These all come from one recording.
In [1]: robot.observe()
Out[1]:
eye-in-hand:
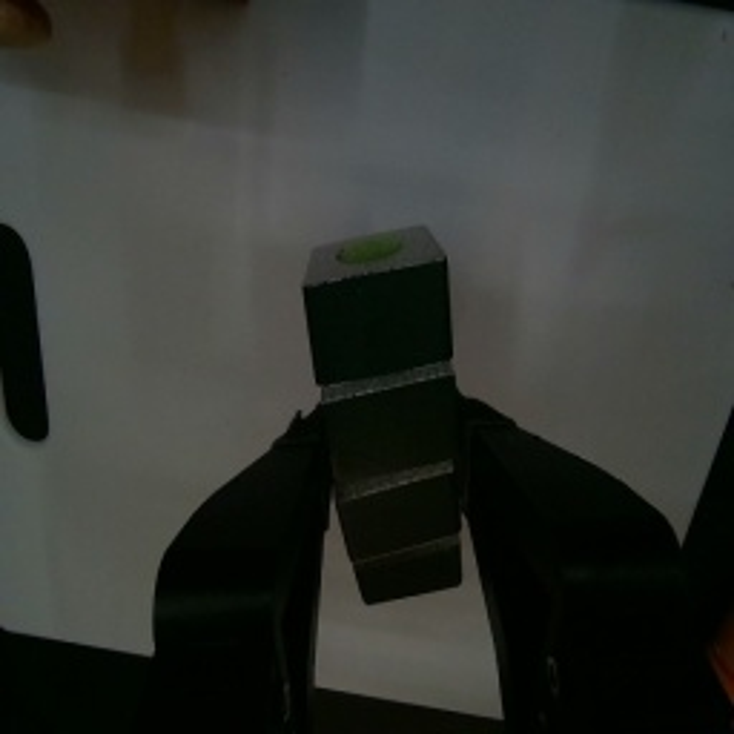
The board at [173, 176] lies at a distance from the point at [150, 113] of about 18 mm.
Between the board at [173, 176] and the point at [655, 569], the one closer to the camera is the point at [655, 569].
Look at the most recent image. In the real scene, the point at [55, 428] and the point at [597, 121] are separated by 241 mm, point to point.
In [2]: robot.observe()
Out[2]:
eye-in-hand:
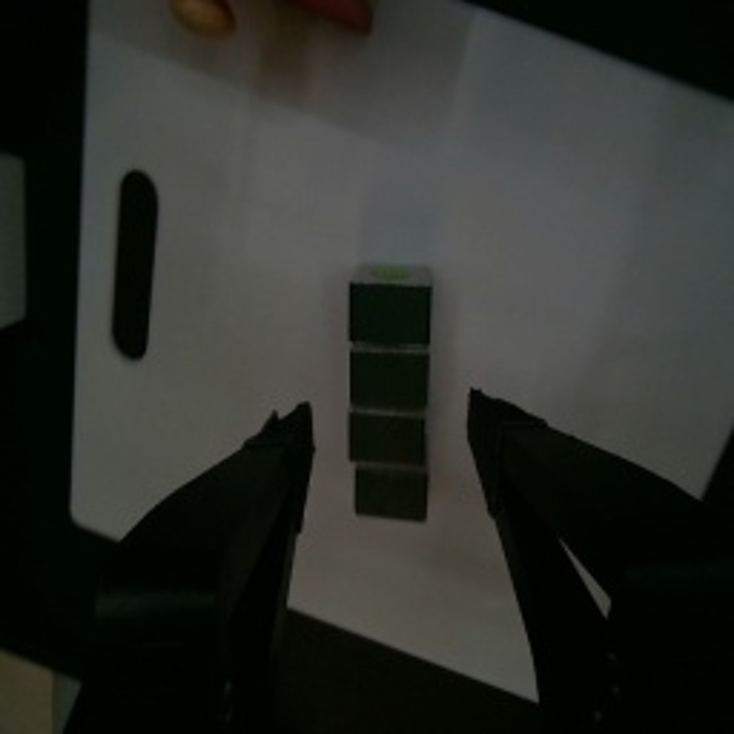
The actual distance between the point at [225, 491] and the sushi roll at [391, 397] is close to 111 mm.
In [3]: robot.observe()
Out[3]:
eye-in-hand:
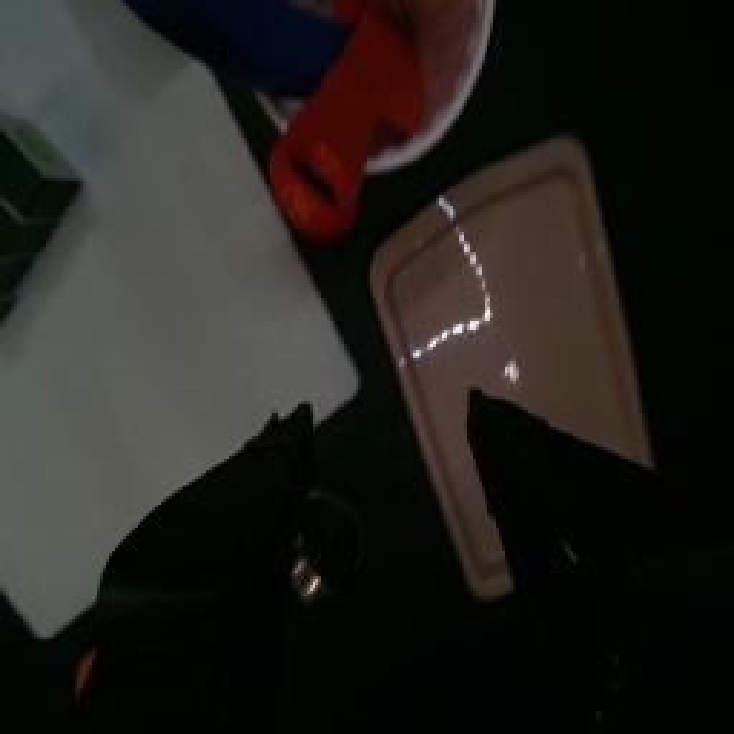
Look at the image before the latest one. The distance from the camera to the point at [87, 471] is 258 mm.
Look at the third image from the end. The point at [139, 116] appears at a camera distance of 161 mm.
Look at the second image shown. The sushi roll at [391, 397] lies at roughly 196 mm from the camera.
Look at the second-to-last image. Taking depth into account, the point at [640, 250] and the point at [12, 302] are 307 mm apart.
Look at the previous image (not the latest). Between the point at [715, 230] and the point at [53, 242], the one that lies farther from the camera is the point at [53, 242].
